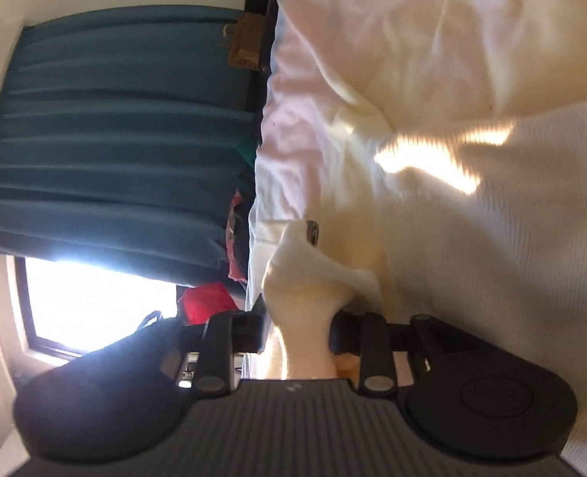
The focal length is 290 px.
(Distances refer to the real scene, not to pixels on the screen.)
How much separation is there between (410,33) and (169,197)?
1408 mm

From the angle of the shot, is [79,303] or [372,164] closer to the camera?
[372,164]

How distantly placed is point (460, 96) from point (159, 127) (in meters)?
1.473

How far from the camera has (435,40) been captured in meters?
0.103

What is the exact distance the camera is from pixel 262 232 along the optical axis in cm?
37.8

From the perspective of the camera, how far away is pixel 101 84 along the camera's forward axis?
3.676 ft

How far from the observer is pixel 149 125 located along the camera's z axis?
1.247 metres

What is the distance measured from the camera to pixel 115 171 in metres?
1.245

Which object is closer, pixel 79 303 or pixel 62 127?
pixel 62 127

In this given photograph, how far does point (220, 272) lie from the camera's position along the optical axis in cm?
141.7

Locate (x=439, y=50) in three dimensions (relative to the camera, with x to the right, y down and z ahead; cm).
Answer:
(6.9, -8.8, 10.2)

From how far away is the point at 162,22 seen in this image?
1131 millimetres

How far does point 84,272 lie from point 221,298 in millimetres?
997

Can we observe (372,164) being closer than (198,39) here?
Yes

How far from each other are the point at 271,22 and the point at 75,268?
1705 millimetres

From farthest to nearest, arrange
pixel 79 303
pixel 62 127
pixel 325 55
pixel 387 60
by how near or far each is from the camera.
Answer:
1. pixel 79 303
2. pixel 62 127
3. pixel 325 55
4. pixel 387 60

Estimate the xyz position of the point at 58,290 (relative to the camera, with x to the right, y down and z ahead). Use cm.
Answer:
(-154.9, 35.4, 141.9)

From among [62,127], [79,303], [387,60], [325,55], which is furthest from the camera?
[79,303]

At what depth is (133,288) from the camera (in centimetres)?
154.1

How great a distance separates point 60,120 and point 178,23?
838 mm

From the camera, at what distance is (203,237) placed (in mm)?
1388

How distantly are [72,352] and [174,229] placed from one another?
1.326m

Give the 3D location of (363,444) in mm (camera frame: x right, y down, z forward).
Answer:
(12, 37, 40)
